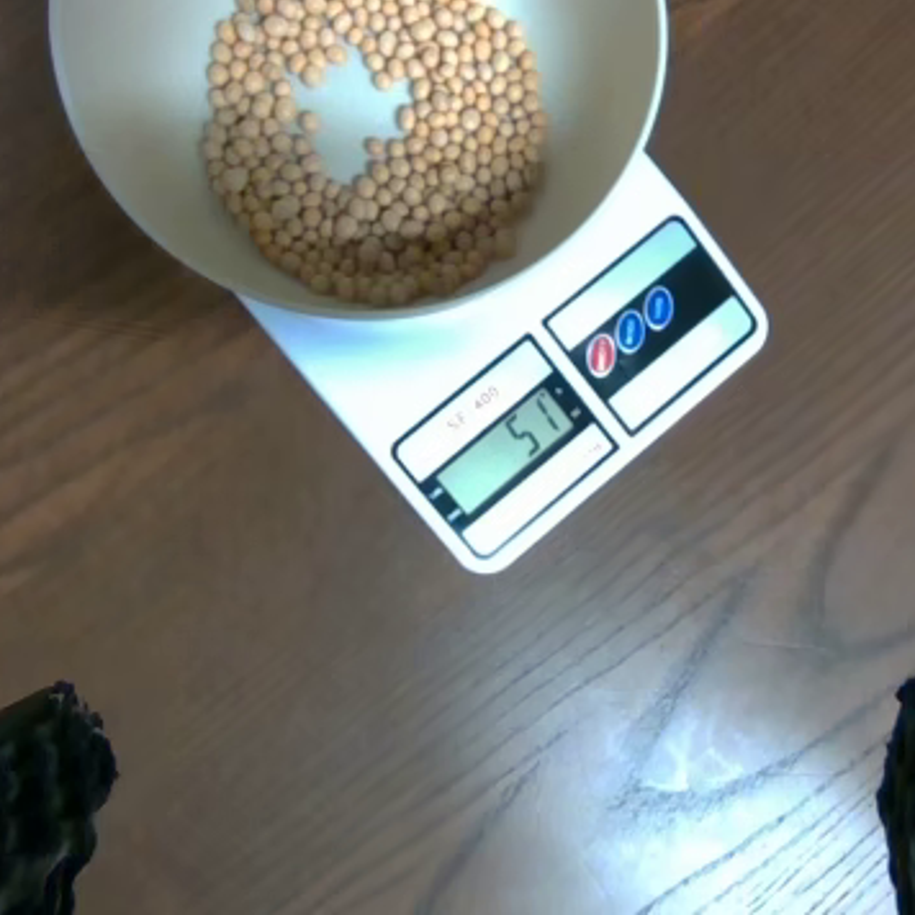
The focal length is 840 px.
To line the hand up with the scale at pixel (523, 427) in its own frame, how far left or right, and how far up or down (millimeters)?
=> Go 8 mm right and 56 mm down.
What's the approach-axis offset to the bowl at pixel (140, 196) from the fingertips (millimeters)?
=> The bowl at pixel (140, 196) is 165 mm ahead.
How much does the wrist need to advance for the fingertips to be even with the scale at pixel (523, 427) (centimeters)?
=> Approx. 21.2 cm.
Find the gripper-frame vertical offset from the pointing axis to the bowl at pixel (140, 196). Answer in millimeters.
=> Go 35 mm up.
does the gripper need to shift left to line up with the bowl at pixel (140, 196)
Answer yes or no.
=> Yes
